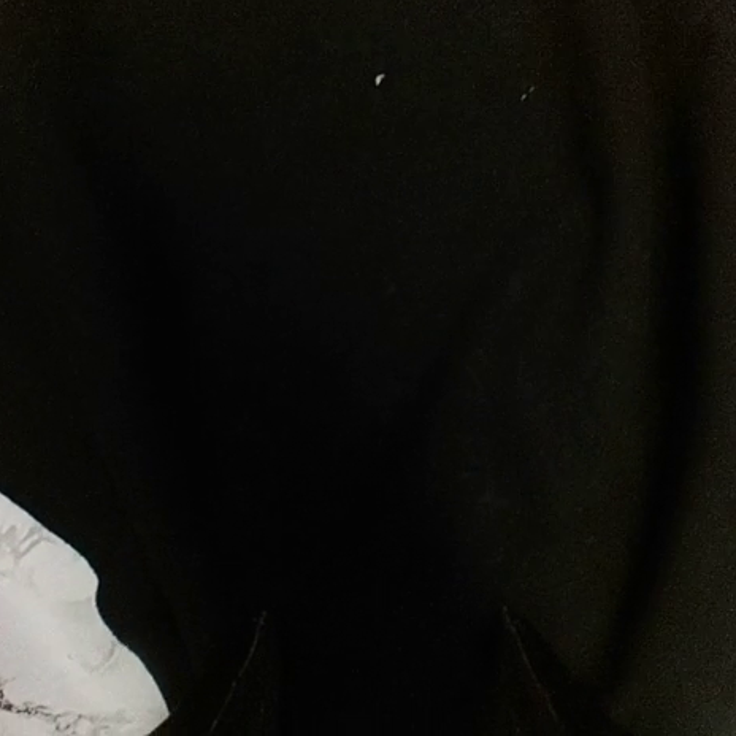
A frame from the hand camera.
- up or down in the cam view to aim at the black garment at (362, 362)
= up
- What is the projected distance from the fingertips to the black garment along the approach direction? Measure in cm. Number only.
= 3.2
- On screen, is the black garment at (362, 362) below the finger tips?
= no
